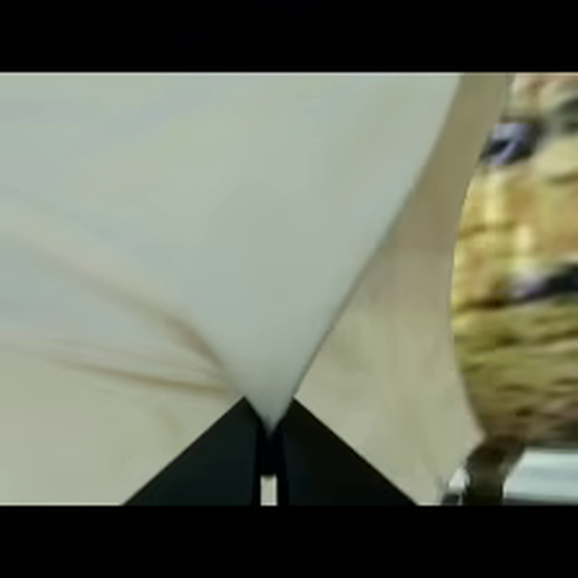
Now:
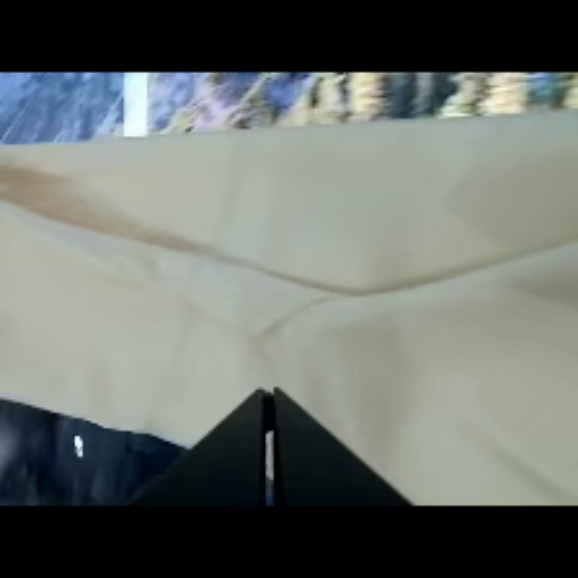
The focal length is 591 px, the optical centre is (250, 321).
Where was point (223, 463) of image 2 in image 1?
on the gripper
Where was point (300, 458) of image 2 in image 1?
on the gripper
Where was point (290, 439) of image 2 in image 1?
on the gripper
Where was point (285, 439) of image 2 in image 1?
on the gripper
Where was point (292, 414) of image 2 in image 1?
on the gripper
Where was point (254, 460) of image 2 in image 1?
on the gripper
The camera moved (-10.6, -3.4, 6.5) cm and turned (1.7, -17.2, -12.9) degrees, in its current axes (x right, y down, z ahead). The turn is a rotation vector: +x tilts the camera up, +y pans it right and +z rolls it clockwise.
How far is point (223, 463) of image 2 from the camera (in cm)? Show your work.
Same point in image 1: it moves with the camera, so can't triangulate
Depth ≈ 11.4 cm
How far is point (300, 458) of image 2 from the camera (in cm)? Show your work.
Same point in image 1: it moves with the camera, so can't triangulate
Depth ≈ 12.3 cm
